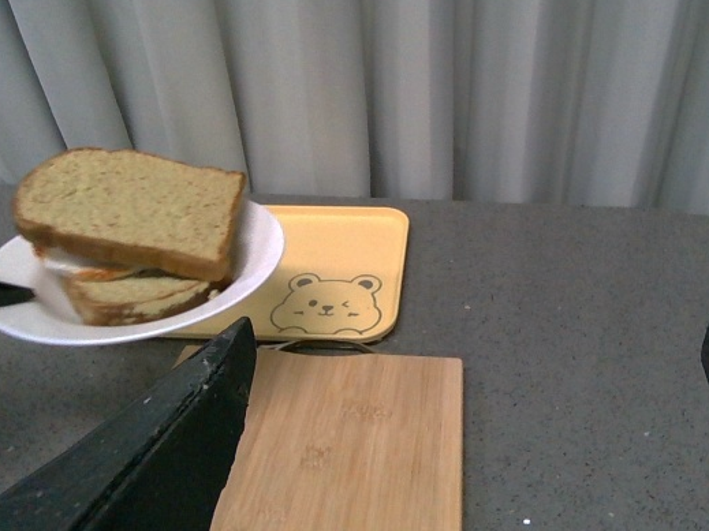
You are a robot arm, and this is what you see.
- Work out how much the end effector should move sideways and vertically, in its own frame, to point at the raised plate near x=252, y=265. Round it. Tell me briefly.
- Go 14 cm to the left and 17 cm down.
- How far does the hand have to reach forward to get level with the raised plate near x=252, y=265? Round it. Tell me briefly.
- Approx. 26 cm.
